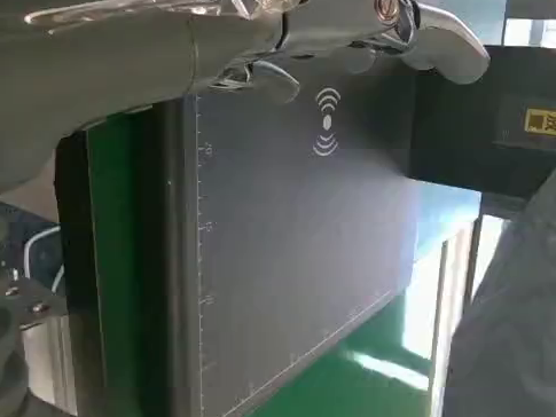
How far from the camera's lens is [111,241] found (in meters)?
0.306

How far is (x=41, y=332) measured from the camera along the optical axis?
1.188 ft

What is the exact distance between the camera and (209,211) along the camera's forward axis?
0.312m

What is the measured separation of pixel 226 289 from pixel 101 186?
0.335ft

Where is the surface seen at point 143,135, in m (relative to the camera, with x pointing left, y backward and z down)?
(0.074, -0.292, -0.041)

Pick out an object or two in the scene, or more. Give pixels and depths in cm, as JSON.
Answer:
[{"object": "wireless symbol", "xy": [326, 123], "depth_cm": 39.5}]

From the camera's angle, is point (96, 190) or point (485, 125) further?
point (485, 125)

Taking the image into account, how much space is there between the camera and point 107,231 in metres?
0.304

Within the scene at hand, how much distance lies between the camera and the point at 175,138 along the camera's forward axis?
285mm

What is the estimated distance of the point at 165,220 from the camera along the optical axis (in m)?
0.298

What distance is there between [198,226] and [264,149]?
7.1 centimetres

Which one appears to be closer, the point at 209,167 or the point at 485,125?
the point at 209,167

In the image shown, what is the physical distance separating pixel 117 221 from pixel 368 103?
0.809 ft

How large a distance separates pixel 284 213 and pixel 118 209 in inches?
4.76

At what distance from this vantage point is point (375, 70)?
0.442 metres

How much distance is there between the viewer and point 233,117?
31.1 cm

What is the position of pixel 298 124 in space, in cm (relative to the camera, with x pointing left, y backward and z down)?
(-1.6, -36.7, -6.3)
